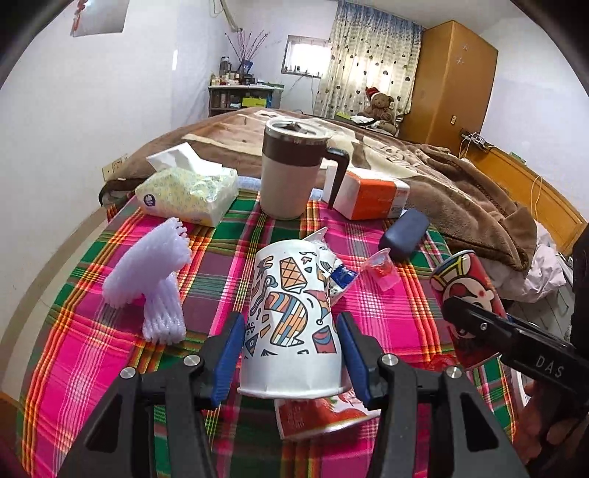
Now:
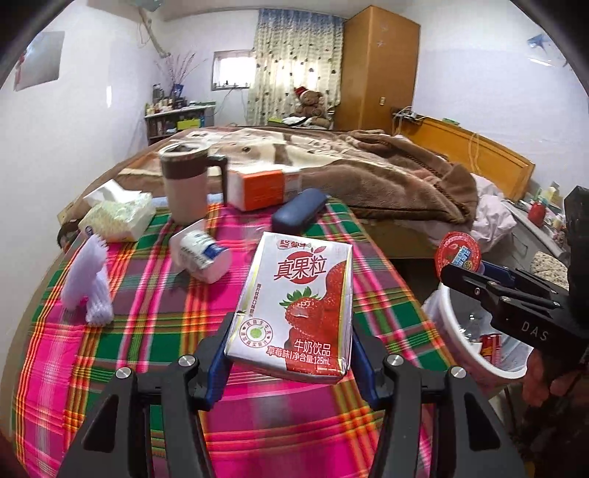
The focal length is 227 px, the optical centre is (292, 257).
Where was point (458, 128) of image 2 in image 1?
[524, 166]
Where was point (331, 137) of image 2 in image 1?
[400, 145]
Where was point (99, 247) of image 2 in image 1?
[179, 238]
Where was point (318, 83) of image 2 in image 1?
[390, 87]
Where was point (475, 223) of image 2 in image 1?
[530, 272]
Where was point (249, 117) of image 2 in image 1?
[316, 107]
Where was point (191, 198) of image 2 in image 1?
[299, 190]
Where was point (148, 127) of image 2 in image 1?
[211, 97]
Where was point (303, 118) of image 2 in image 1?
[371, 119]
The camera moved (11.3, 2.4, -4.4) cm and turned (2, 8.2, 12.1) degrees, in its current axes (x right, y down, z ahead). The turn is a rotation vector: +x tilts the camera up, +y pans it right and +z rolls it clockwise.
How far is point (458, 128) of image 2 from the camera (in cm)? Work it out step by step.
In image 1: (524, 166)
Lens distortion: too large to triangulate
Estimated depth: about 108.6 cm
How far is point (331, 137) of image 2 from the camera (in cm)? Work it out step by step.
In image 1: (400, 145)
Lens distortion: too large to triangulate
Estimated depth: about 159.6 cm
